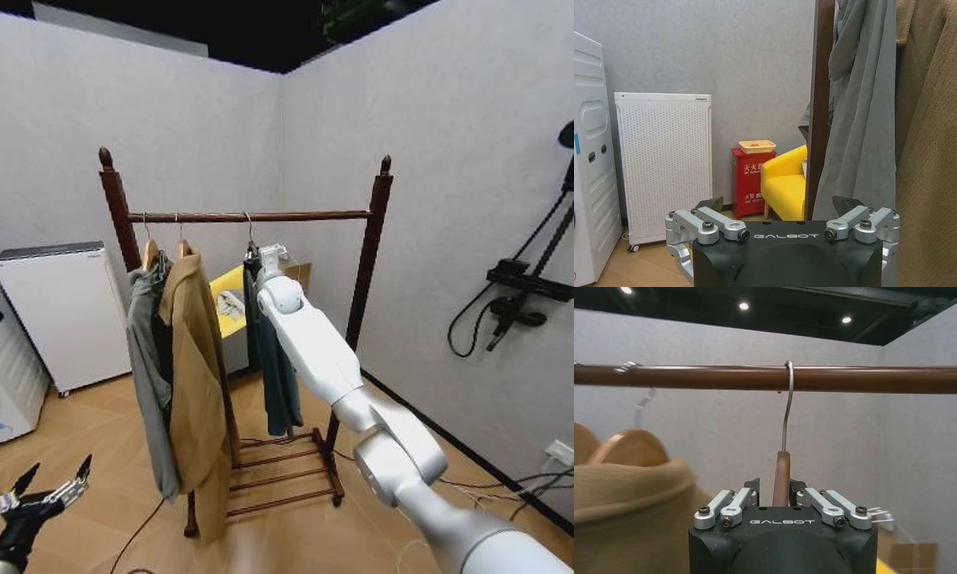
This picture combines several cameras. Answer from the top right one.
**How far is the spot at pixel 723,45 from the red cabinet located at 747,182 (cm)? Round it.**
~96 cm

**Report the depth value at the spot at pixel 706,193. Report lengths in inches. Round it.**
~56 in

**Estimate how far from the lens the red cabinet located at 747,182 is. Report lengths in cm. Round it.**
~156 cm

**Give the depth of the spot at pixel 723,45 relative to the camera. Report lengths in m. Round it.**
~1.46 m

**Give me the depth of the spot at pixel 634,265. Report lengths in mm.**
~1243 mm

